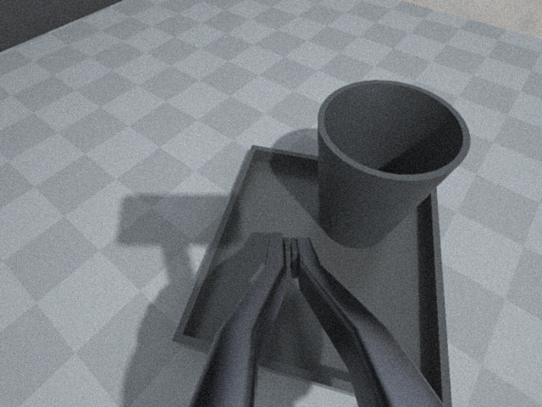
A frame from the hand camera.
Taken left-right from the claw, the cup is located 0.061 m right.
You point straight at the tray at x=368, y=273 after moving 0.051 m right and 0.029 m down.
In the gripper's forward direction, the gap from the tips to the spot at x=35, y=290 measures 0.022 m.
